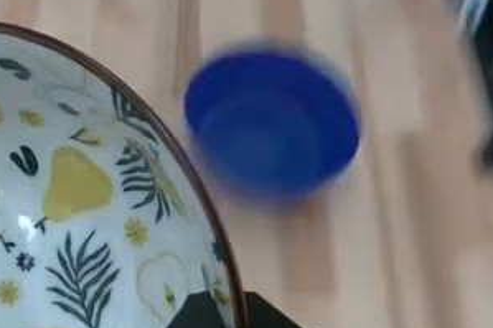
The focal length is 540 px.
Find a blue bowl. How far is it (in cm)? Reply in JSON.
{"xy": [269, 112], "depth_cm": 41.5}
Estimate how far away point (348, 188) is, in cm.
39.8
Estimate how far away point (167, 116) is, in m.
0.41
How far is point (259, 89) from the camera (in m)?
0.41
